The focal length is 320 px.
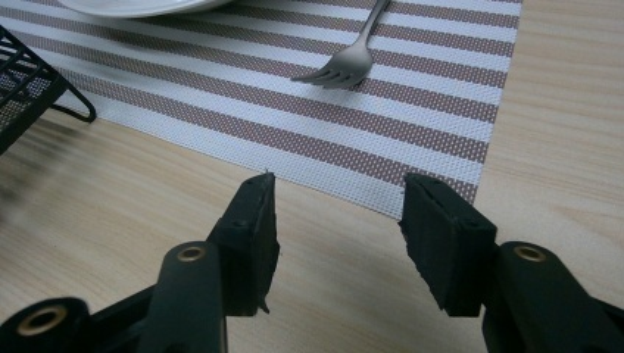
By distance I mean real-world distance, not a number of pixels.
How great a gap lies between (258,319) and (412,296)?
0.191 ft

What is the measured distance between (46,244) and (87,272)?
3.1cm

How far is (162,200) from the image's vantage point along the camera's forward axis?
0.504ft

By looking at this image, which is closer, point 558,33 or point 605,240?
point 605,240

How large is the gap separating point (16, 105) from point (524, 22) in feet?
0.89

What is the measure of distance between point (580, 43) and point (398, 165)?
0.388 ft

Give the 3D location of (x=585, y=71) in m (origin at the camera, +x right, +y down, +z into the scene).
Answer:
(0.132, -0.051, 0.153)

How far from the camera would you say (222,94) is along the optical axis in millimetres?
182

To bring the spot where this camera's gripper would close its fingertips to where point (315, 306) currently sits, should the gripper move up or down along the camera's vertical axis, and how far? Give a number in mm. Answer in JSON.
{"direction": "down", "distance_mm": 42}

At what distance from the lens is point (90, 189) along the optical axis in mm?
164

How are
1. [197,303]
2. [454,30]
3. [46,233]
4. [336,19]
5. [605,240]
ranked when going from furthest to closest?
[336,19] → [454,30] → [46,233] → [605,240] → [197,303]

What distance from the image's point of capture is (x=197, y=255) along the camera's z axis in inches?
2.66

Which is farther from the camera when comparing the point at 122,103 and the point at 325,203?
the point at 122,103

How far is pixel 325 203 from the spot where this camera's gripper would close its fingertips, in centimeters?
2.8

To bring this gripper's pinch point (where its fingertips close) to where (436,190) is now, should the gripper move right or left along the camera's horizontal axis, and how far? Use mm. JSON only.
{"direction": "right", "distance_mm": 24}

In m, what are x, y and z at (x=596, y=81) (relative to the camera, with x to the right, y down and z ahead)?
(0.134, -0.044, 0.149)

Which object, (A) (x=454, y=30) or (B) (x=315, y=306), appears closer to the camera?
(B) (x=315, y=306)

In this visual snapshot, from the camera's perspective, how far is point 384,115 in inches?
6.21

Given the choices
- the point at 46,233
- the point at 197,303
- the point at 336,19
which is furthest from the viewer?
the point at 336,19

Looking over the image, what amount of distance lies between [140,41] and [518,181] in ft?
0.80

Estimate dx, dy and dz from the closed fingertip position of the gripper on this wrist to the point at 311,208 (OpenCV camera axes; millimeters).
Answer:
(-9, 7, 27)

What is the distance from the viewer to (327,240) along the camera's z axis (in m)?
0.13

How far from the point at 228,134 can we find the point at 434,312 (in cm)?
12.4

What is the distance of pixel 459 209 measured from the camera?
0.07 m

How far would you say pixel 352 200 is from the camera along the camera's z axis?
138 mm

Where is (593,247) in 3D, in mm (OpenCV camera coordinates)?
(102, 26, 115)

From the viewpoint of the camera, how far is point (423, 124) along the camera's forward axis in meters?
0.15
